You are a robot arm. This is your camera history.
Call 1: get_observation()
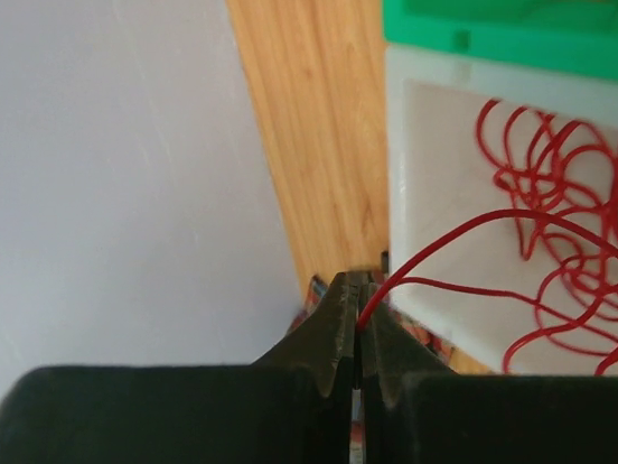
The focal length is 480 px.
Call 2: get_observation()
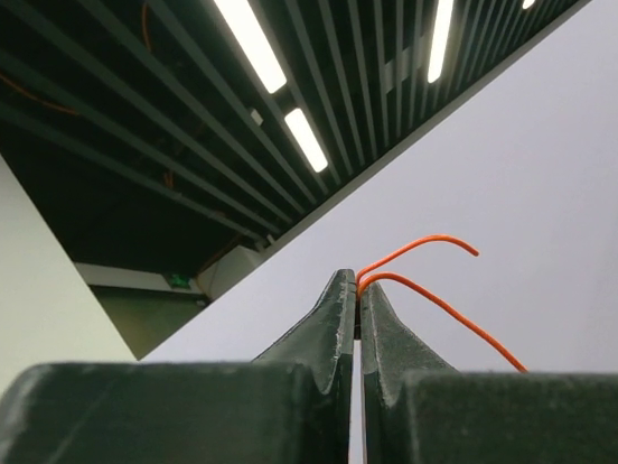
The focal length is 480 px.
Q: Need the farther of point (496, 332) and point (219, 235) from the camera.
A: point (219, 235)
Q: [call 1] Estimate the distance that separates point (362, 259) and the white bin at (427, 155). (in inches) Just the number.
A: 8.1
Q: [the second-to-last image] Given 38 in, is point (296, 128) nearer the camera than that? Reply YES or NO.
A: YES
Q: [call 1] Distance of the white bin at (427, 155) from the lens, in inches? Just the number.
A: 7.3
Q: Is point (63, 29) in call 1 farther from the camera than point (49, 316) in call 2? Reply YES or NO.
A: NO
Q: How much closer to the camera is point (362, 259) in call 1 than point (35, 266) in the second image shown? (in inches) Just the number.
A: 38.9
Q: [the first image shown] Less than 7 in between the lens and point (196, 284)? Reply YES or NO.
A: NO
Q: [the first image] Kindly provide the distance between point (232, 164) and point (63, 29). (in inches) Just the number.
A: 6.2
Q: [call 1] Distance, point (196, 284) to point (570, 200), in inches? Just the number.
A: 13.0
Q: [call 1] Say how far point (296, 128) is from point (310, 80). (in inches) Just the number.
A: 2.0
